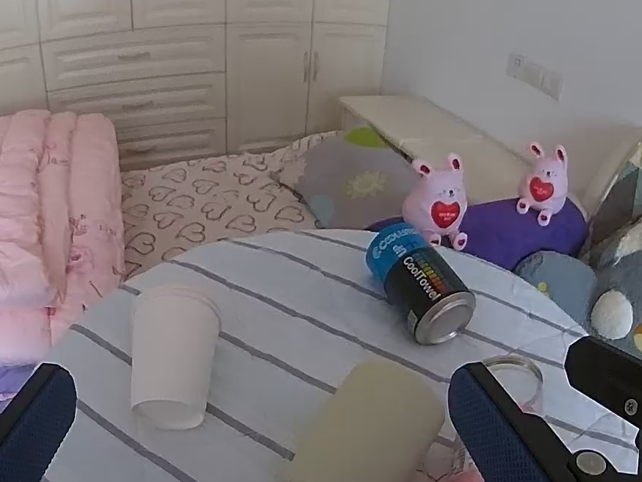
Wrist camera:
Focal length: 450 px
In this image, is the white cup near (177, 322) narrower than 10 cm? Return a boolean.
Answer: True
Please report the distance between the lens and the white cup near (177, 322).
Answer: 32.4 cm
Let me know the depth of the blue-and-black CoolTowel can near (417, 278).
Answer: 38.0 cm
